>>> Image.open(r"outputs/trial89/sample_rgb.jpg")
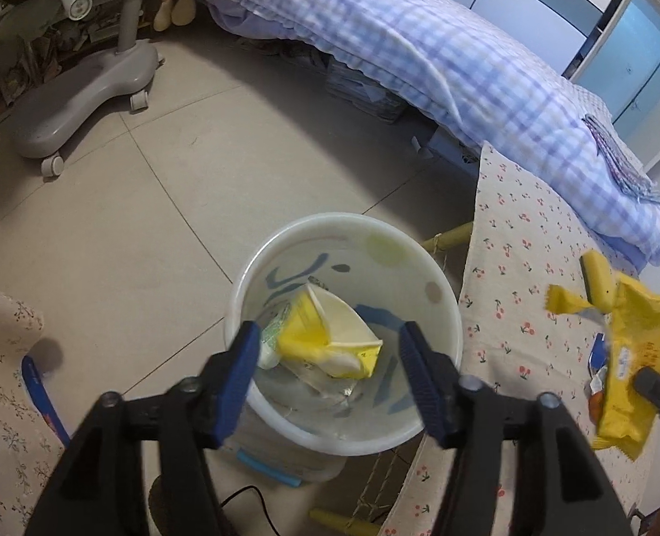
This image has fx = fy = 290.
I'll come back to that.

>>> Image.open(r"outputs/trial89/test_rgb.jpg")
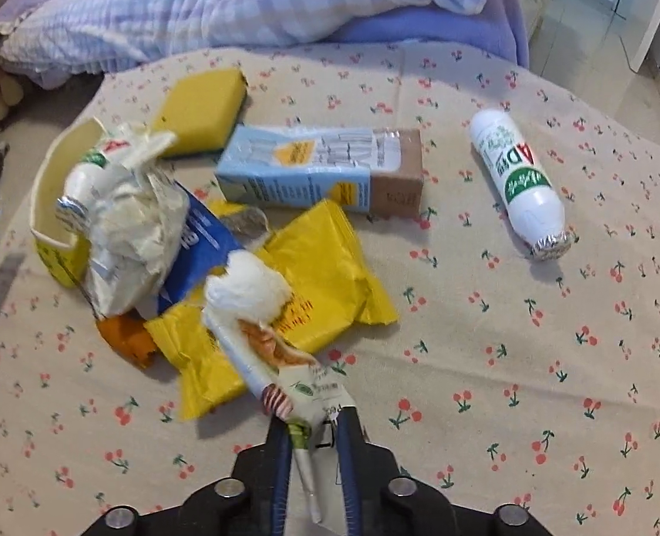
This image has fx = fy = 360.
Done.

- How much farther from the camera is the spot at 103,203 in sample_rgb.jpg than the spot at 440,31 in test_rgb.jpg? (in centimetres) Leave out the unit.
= 18.5
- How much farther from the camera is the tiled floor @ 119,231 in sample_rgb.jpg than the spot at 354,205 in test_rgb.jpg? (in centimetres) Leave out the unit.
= 24.3
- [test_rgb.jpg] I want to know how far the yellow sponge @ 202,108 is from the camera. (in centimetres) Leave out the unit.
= 25.7
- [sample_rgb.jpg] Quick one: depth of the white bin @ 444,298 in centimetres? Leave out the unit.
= 23.3
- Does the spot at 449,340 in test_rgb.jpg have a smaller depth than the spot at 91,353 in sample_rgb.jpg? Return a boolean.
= true
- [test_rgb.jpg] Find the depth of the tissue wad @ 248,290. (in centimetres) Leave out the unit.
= 17.5
